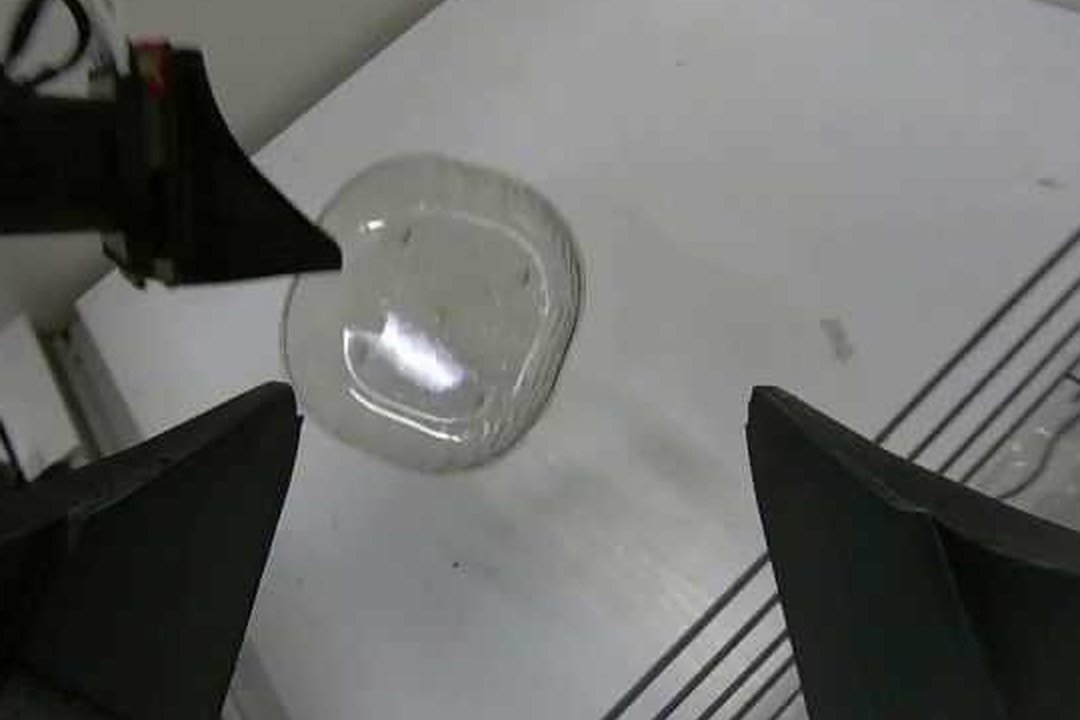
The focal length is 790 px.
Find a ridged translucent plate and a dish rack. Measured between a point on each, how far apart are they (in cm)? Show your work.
Ridged translucent plate: pixel (423, 351), depth ≈ 36.0 cm
Dish rack: pixel (1059, 357), depth ≈ 42.4 cm
Gap across the image ≈ 33.6 cm
Depth gap = 42.4 - 36.0 = 6.4 cm
Distance = √(gap across the image² + depth gap²) = √(33.6² + 6.4²) = 34.2 cm
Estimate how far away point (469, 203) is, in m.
0.367
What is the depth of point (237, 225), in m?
0.343
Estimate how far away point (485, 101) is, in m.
0.695
